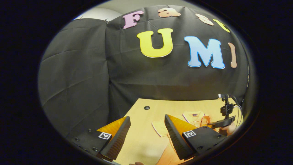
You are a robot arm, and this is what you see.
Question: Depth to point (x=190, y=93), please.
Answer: 0.614 metres.

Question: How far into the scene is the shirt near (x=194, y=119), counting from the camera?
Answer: 0.403 metres.

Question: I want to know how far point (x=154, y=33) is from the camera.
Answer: 0.574 metres.

